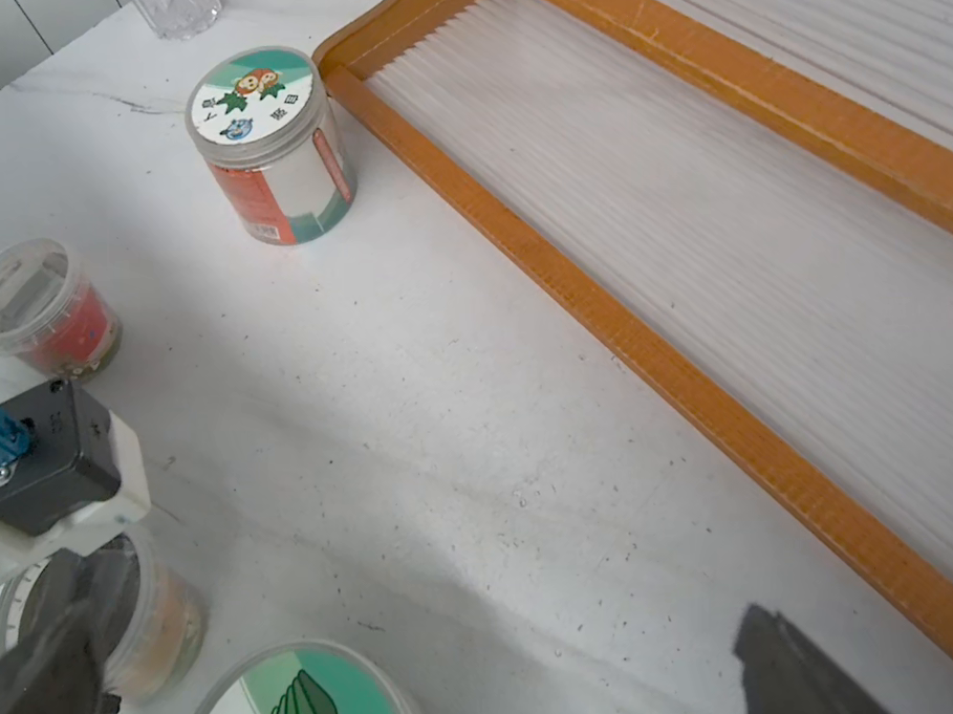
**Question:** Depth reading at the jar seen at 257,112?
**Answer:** 41.0 cm

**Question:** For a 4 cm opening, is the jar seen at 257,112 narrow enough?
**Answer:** nope

